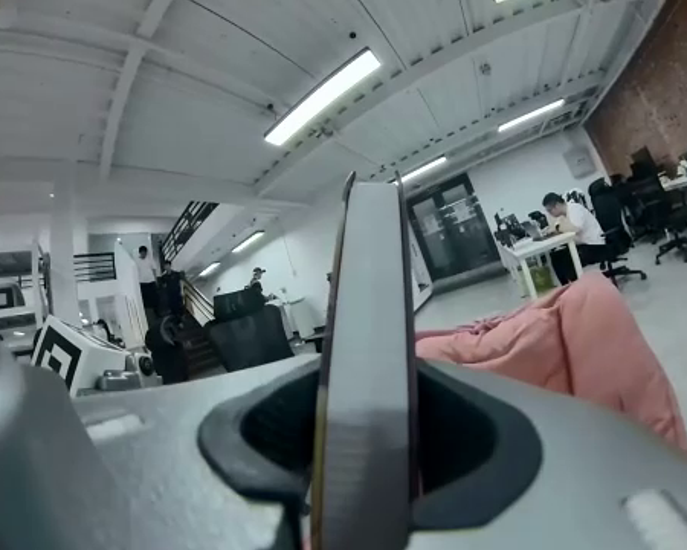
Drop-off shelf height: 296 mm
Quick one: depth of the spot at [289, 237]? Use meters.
4.69
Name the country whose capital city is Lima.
Peru
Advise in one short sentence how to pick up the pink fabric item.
Pinch a fold of the soft fabric and lift it gently.
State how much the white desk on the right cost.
Can't tell from the photo.
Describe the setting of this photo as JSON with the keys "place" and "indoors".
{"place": "office", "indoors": true}
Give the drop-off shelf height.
296 mm
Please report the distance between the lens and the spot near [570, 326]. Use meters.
0.36
